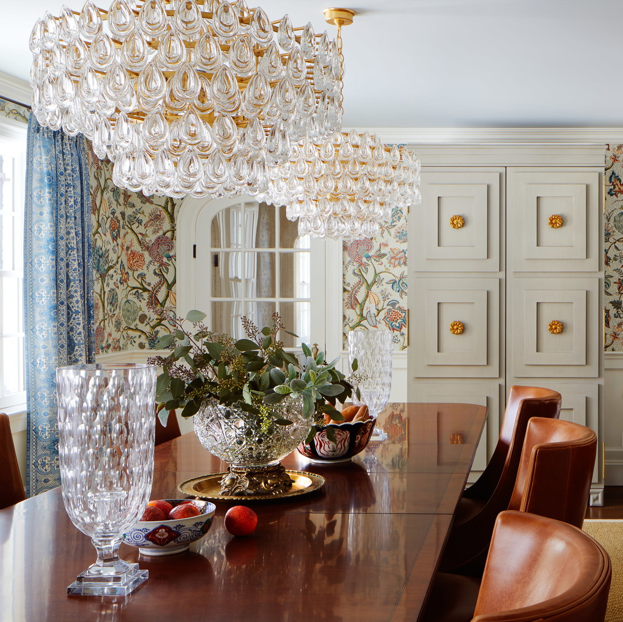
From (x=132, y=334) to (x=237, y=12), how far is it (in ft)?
12.0

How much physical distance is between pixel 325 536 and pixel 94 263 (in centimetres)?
362

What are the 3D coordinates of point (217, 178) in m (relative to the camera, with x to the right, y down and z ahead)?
(-0.25, -0.35, 1.91)

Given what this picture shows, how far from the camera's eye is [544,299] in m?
4.55

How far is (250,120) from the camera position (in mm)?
1845

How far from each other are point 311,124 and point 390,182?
1.01 meters

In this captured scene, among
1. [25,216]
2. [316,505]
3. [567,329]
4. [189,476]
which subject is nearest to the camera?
[316,505]

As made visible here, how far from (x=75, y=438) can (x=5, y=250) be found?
322 cm

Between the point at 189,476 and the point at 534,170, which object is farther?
the point at 534,170

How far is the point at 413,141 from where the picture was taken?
4977mm

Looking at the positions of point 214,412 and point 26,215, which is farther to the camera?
point 26,215

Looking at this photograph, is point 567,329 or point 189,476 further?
point 567,329

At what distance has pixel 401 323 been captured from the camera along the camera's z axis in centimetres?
513

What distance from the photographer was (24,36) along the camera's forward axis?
10.3 ft

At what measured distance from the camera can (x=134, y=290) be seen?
516 centimetres

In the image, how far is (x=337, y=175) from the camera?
9.20 feet

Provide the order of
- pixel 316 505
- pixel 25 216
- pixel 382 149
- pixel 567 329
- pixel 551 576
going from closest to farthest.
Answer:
pixel 551 576, pixel 316 505, pixel 382 149, pixel 25 216, pixel 567 329

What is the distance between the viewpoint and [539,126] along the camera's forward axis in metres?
4.80

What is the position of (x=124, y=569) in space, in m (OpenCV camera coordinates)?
(-0.30, 0.41, 1.16)

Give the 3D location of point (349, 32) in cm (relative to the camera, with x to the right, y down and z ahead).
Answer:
(16, -117, 307)

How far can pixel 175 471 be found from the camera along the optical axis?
204 cm

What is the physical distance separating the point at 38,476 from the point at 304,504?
8.36ft

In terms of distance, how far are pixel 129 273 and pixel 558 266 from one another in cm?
289
